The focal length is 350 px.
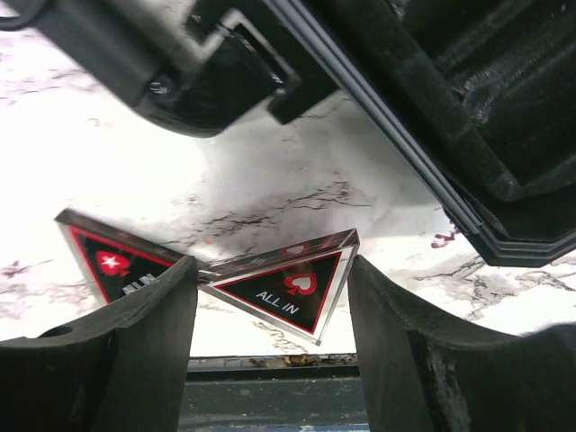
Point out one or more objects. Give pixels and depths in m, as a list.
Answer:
- open briefcase (423, 100): 0.087 m
- red-black triangle (288, 285): 0.147 m
- marble table (270, 171): 0.146 m

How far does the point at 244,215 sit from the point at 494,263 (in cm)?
9.9

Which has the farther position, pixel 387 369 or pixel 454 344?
pixel 387 369

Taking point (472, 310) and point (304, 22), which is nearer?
point (304, 22)

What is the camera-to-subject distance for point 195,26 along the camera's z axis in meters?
0.082

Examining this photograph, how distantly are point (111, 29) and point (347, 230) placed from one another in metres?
0.113

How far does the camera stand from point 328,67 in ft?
0.247

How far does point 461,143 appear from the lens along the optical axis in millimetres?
94

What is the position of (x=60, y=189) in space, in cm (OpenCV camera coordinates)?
(-10.0, -1.3, 15.2)

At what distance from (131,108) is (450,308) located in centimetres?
18.0

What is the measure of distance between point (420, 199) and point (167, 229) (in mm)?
115

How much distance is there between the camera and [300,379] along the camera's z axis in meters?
0.235

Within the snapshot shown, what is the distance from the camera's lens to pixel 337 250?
0.452ft

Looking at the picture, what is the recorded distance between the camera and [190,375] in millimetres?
240

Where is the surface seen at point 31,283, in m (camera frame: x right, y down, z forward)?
(-0.138, 0.035, 0.185)

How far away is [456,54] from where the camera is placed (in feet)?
0.310

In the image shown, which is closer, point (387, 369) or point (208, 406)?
point (387, 369)

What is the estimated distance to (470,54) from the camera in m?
0.095
